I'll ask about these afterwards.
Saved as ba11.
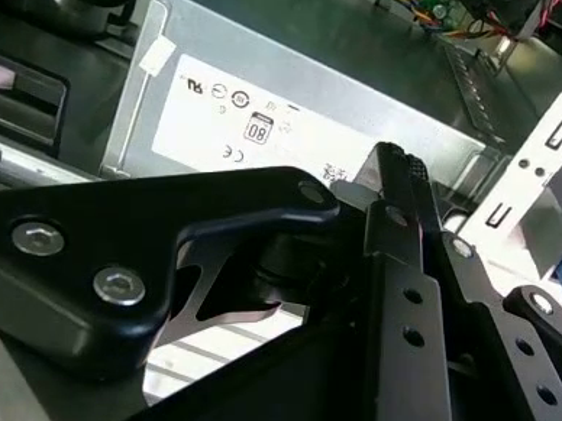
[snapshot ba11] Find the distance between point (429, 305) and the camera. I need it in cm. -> 8.9 cm
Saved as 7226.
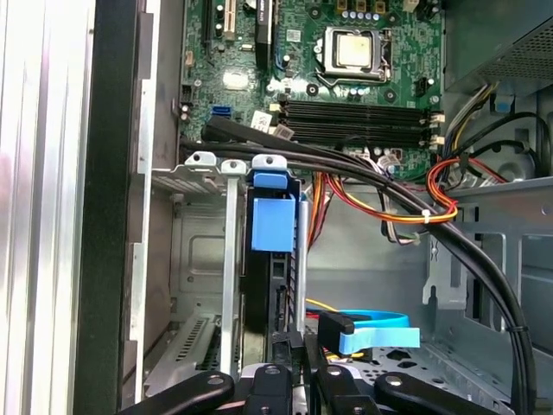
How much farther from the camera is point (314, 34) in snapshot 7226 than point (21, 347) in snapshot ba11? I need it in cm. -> 24.4 cm
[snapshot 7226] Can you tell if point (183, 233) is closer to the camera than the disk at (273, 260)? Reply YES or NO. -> NO
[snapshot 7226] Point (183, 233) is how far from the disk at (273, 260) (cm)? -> 16.7 cm
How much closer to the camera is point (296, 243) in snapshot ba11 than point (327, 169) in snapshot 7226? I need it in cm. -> 13.7 cm
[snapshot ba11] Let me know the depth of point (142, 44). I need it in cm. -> 21.0 cm
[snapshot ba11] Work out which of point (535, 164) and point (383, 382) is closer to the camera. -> point (383, 382)
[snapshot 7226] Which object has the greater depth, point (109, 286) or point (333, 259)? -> point (333, 259)
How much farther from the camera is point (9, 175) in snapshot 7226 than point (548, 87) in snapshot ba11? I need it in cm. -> 9.9 cm
